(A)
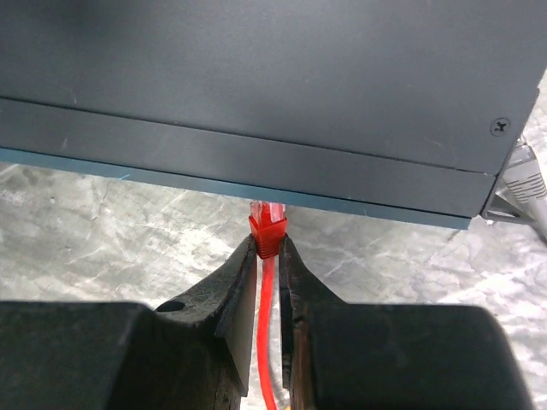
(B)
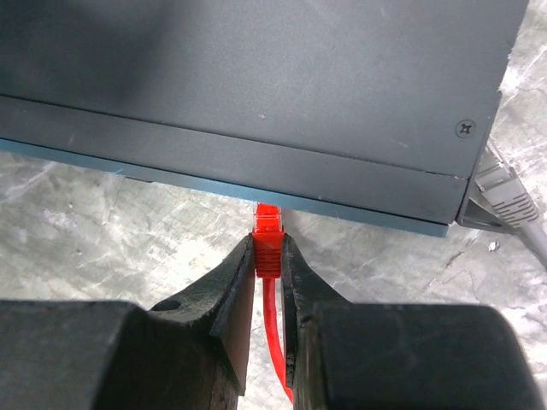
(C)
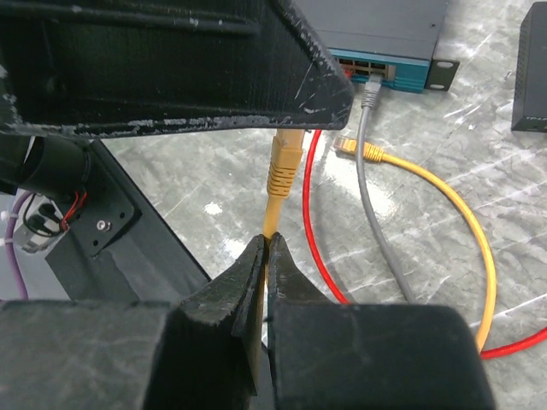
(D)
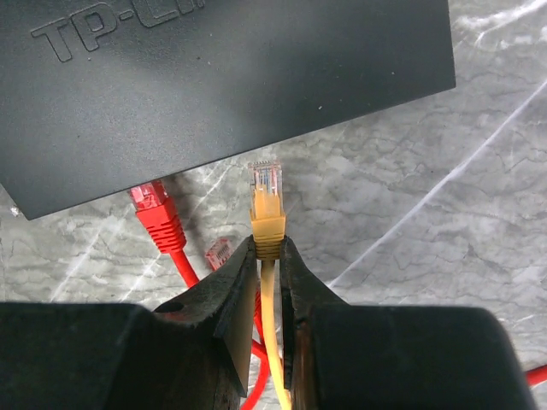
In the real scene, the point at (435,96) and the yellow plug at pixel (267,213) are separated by 8cm, point to point.
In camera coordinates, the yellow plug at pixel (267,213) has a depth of 13cm.
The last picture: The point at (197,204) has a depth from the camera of 15cm.
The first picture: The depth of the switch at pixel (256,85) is 9cm.
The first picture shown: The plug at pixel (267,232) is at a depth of 13cm.
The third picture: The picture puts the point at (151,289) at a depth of 32cm.
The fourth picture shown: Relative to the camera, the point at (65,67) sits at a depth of 10cm.
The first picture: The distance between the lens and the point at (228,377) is 6cm.
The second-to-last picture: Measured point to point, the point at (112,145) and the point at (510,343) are 42cm apart.
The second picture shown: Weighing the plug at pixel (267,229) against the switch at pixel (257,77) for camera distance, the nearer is the switch.
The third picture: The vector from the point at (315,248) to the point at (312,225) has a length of 3cm.
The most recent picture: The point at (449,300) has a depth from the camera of 17cm.
